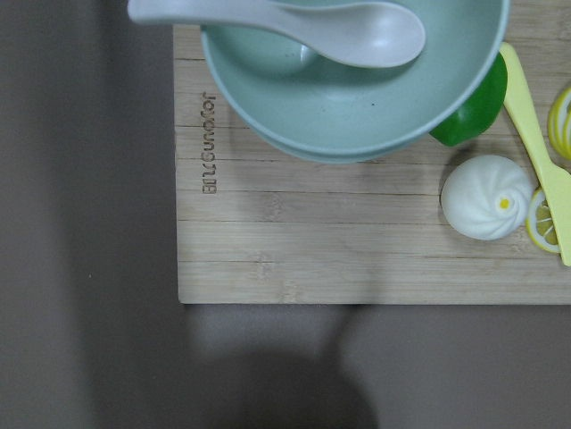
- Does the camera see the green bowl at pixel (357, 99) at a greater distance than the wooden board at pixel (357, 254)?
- no
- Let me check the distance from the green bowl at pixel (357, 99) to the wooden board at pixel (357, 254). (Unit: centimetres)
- 12.2 cm
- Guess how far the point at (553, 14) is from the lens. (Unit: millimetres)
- 290 mm
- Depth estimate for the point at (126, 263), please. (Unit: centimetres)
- 31.5 cm
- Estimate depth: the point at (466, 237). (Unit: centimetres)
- 31.2 cm
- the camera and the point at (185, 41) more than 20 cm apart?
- yes
